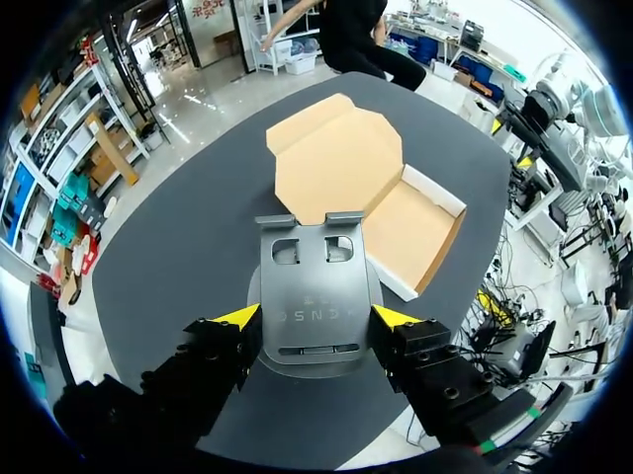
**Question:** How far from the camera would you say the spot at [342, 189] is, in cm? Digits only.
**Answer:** 29.5

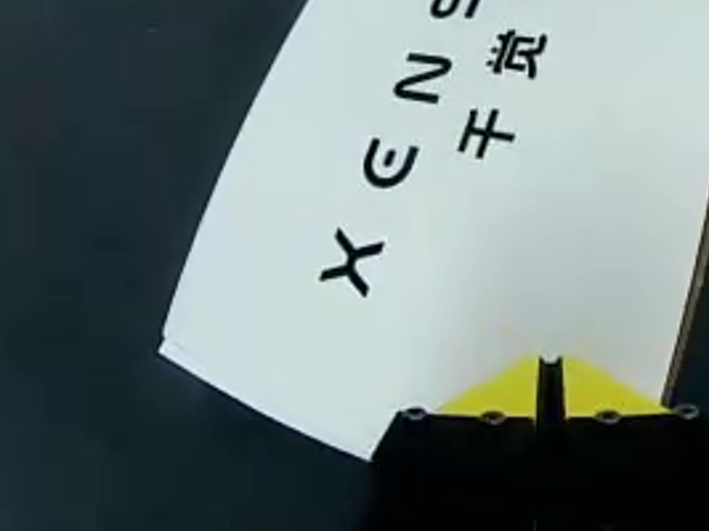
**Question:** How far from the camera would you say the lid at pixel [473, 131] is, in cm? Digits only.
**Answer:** 13.0

